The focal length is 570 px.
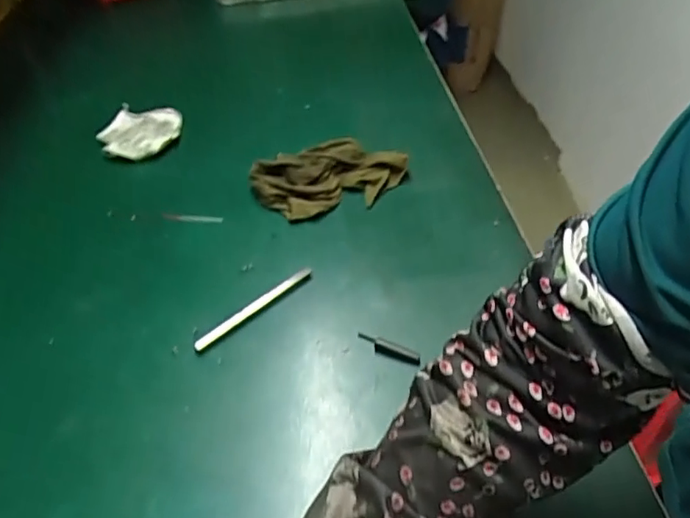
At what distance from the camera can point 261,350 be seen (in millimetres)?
508

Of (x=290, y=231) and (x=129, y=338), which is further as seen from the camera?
(x=290, y=231)

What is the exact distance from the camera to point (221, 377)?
1.587ft

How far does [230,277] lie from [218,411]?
153mm

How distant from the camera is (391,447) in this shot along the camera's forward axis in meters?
0.304

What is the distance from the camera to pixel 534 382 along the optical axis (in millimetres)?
290

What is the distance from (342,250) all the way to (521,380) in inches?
13.15

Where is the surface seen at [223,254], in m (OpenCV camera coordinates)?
(-0.127, -0.005, 0.594)

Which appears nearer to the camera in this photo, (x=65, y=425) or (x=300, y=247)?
(x=65, y=425)

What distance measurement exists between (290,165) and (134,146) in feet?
0.703

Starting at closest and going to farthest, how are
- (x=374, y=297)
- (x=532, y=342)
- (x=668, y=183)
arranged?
(x=668, y=183), (x=532, y=342), (x=374, y=297)

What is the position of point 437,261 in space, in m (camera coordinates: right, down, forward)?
(0.098, 0.003, 0.602)

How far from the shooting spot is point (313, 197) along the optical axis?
65.2 cm

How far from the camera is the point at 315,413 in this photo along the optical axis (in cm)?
45.5

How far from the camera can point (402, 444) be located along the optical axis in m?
0.301

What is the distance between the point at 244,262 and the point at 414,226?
19.2cm

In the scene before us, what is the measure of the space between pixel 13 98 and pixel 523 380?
1050 mm

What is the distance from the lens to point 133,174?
2.587 ft

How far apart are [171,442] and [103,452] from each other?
0.051m

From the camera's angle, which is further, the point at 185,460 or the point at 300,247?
the point at 300,247

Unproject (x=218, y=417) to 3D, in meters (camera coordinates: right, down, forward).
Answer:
(-0.101, 0.127, 0.455)

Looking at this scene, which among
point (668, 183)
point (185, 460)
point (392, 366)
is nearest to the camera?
point (668, 183)

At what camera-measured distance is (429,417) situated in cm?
30.0
